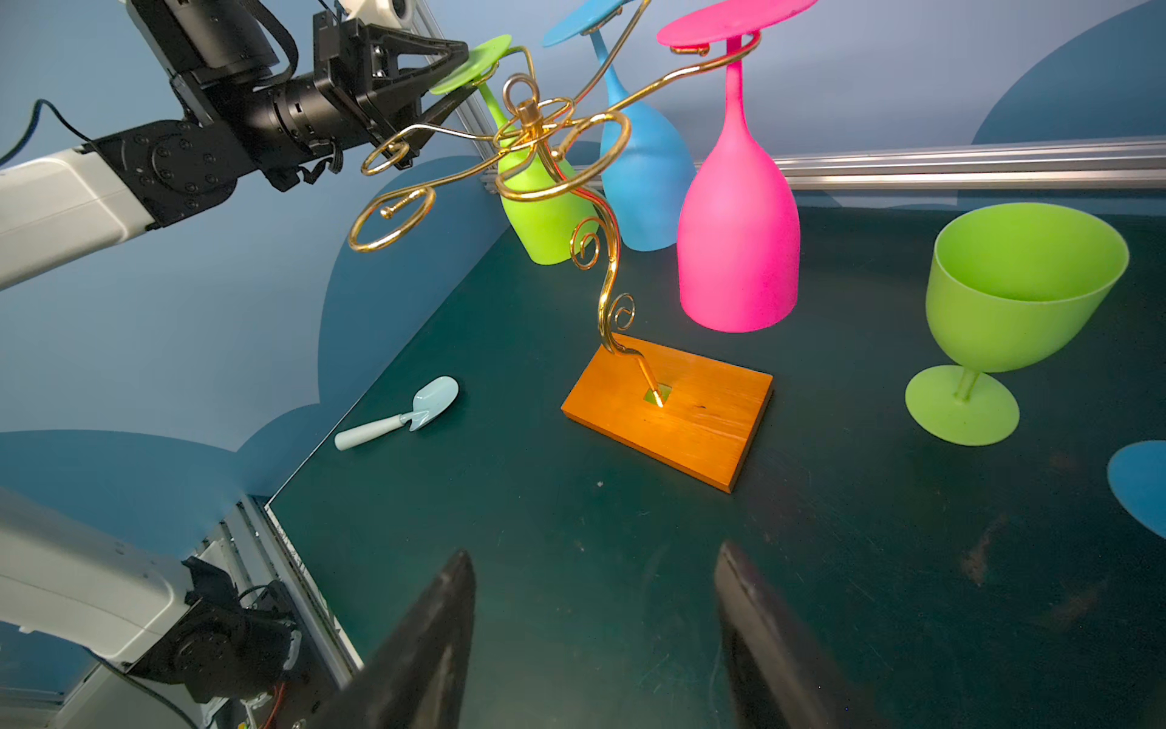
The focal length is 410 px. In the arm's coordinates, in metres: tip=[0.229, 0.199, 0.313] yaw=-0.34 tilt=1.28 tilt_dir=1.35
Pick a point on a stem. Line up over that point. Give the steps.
Stem: at (965, 383)
Going straight down, the gripper lands at: (739, 708)
Gap right in the image ≈ 0.236 m
Gap up in the image ≈ 0.181 m
Image right, in the arm's axes = (cos(yaw), sin(yaw)) = (cos(-0.34), sin(-0.34)) = (0.943, -0.333)
Image up, in the arm's axes = (-sin(yaw), cos(yaw)) = (0.333, 0.943)
Move = gap right × image right + gap up × image up = 0.236 × (0.943, -0.333) + 0.181 × (0.333, 0.943) = (0.283, 0.092) m
New position = tip + move = (0.229, 0.199) + (0.283, 0.092) = (0.512, 0.291) m
Distance to move = √(0.283² + 0.092²) = 0.298 m
Already lined up (within 0.02 m)? 0.298 ≥ 0.02, so no
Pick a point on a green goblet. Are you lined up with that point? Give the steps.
Green goblet: at (1026, 262)
Going straight down, the gripper lands at: (739, 708)
Gap right in the image ≈ 0.261 m
Gap up in the image ≈ 0.198 m
Image right, in the arm's axes = (cos(yaw), sin(yaw)) = (cos(-0.34), sin(-0.34)) = (0.943, -0.333)
Image up, in the arm's axes = (-sin(yaw), cos(yaw)) = (0.333, 0.943)
Move = gap right × image right + gap up × image up = 0.261 × (0.943, -0.333) + 0.198 × (0.333, 0.943) = (0.312, 0.100) m
New position = tip + move = (0.229, 0.199) + (0.312, 0.100) = (0.541, 0.299) m
Distance to move = √(0.312² + 0.100²) = 0.328 m
Lined up (within 0.02 m)? 0.328 ≥ 0.02, so no
